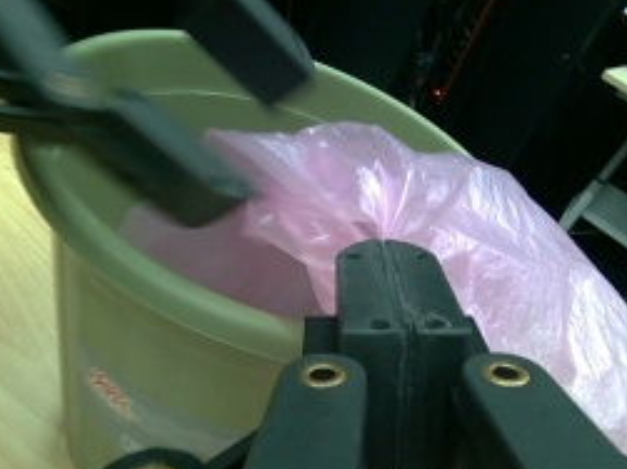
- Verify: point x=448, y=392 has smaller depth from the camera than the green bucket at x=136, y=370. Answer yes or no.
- yes
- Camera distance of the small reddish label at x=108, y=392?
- 201 millimetres
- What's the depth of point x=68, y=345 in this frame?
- 216 millimetres
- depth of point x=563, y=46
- 1516 millimetres
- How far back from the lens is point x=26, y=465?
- 285 millimetres
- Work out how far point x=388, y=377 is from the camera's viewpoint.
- 81 millimetres
